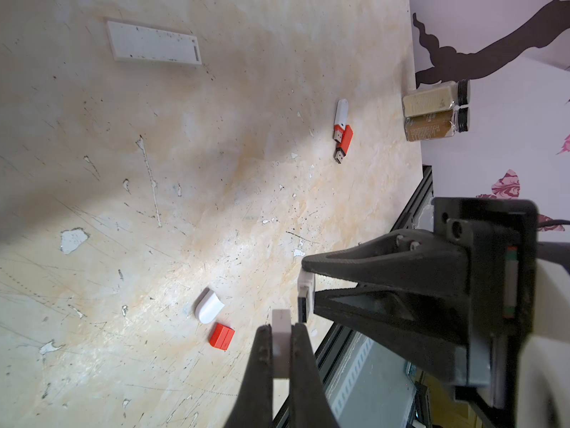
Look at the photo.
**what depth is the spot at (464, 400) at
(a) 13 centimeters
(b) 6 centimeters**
a

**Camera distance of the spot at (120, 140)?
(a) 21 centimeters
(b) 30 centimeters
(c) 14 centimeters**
c

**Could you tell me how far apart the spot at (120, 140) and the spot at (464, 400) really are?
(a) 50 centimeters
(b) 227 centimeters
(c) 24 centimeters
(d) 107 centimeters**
c

